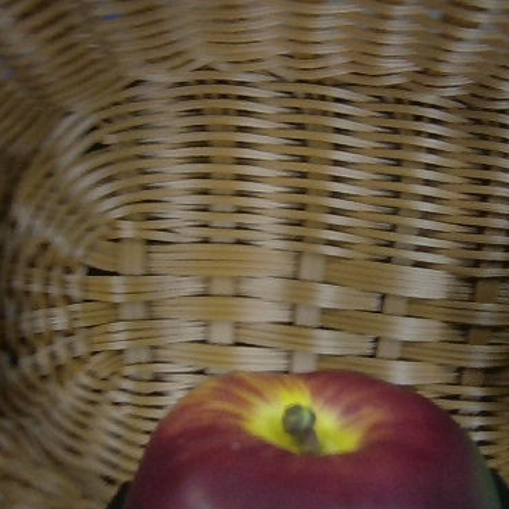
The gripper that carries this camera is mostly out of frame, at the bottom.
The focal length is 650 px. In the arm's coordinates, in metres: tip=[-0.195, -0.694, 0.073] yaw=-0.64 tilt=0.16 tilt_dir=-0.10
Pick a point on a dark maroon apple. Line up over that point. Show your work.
Dark maroon apple: pixel (311, 502)
Going straight down, the gripper lands at: (263, 420)
Gap right in the image ≈ -0.009 m (measured parallel to the ground, though from here the point appears right of the landing spot)
Gap up in the image ≈ 0.018 m (measured parallel to the ground, though from here the point appears below the landing spot)
Image right, in the arm's axes = (cos(yaw), sin(yaw)) = (cos(-0.64), sin(-0.64)) = (0.802, -0.597)
Image up, in the arm's axes = (-sin(yaw), cos(yaw)) = (0.597, 0.802)
Move = gap right × image right + gap up × image up = -0.009 × (0.802, -0.597) + 0.018 × (0.597, 0.802) = (0.004, 0.020) m
Goal = tip + move = (-0.195, -0.694) + (0.004, 0.020) = (-0.191, -0.674) m
Distance to move = √(0.004² + 0.020²) = 0.02040 m
Lined up before moving (within 0.02 m)? 0.02040 ≥ 0.02, so no
